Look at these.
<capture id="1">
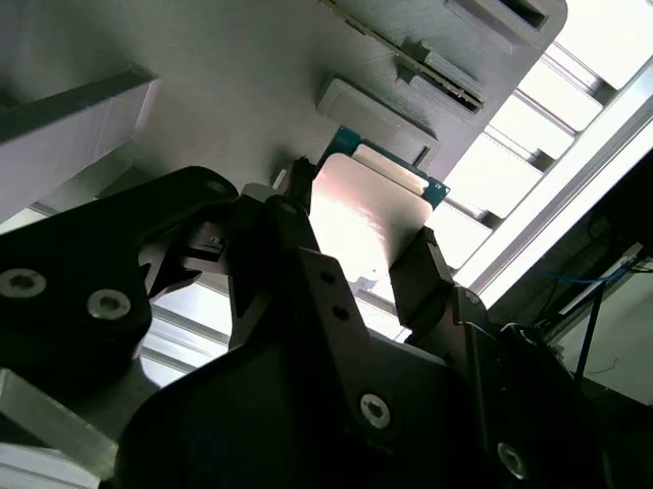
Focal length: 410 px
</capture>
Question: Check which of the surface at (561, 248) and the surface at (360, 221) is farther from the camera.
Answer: The surface at (561, 248)

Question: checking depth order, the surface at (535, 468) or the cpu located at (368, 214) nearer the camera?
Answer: The surface at (535, 468)

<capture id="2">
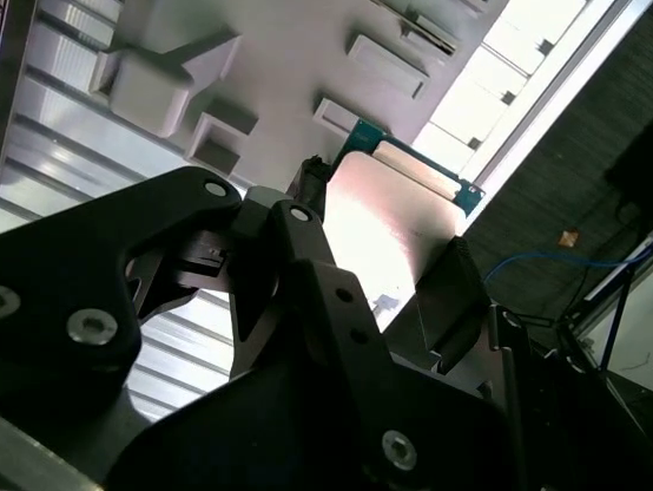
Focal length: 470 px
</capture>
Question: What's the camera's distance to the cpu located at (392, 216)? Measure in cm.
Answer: 16.0 centimeters

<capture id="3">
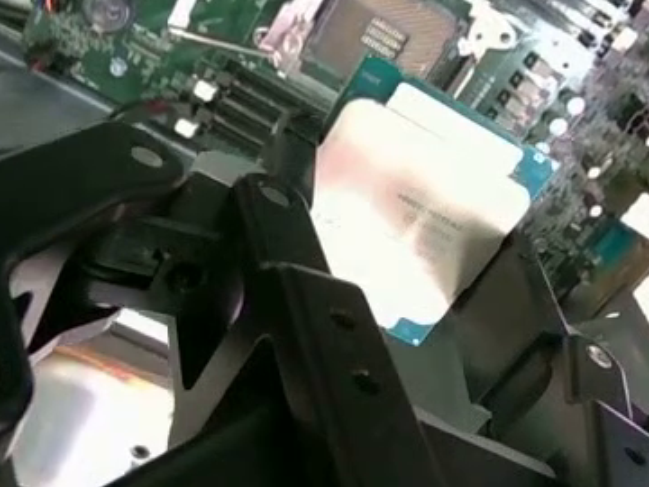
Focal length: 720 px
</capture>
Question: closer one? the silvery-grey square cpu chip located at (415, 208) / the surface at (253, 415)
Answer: The surface at (253, 415)

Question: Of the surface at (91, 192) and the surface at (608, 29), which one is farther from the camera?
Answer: The surface at (608, 29)

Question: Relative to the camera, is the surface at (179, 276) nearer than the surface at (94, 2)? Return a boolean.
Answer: True

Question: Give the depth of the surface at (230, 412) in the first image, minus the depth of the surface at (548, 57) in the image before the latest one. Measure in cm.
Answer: -25.9 centimeters

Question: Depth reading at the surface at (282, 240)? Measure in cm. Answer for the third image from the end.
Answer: 10.1 centimeters

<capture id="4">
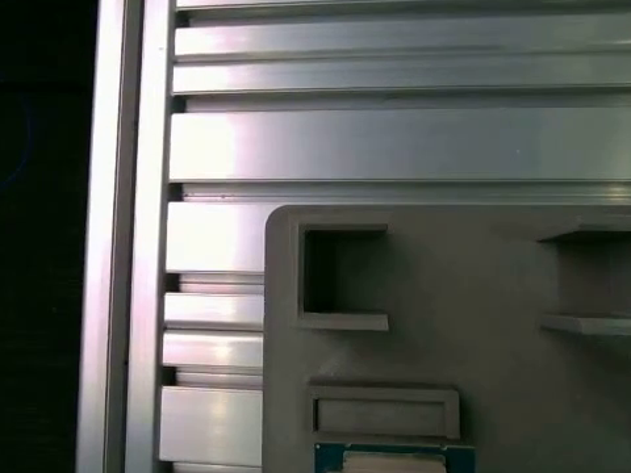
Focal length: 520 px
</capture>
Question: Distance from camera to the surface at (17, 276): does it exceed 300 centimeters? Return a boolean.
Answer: False

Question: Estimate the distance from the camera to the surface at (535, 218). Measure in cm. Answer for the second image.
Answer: 130.0 centimeters

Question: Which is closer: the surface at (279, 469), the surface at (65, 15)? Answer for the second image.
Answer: The surface at (279, 469)

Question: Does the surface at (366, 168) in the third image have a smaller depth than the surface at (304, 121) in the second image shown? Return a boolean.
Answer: True

